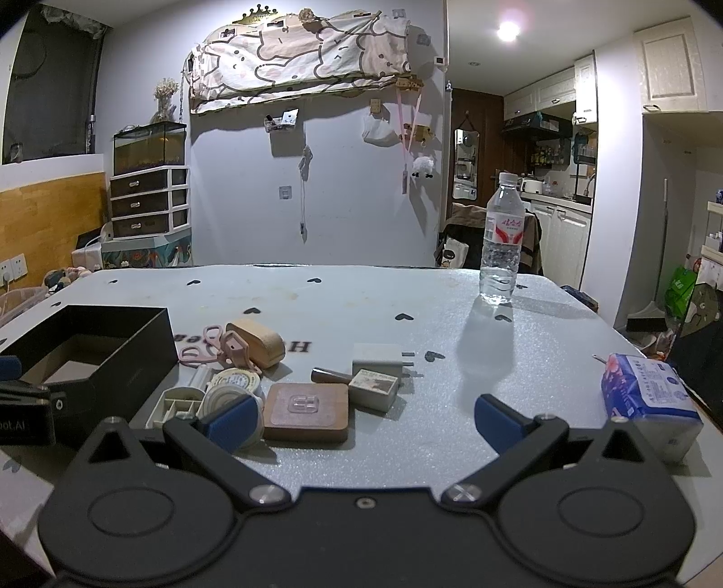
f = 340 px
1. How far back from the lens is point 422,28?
About 103.3 centimeters.
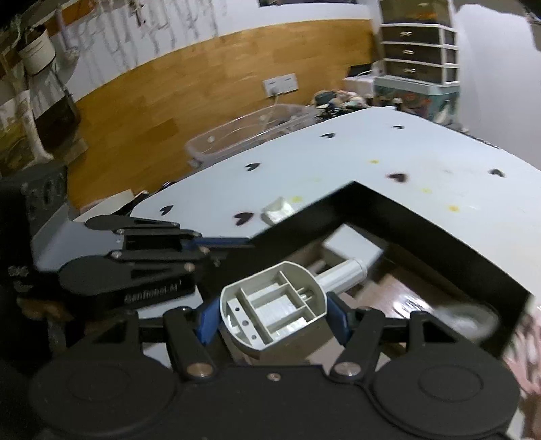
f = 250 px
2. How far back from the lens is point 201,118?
About 98.6 centimeters.
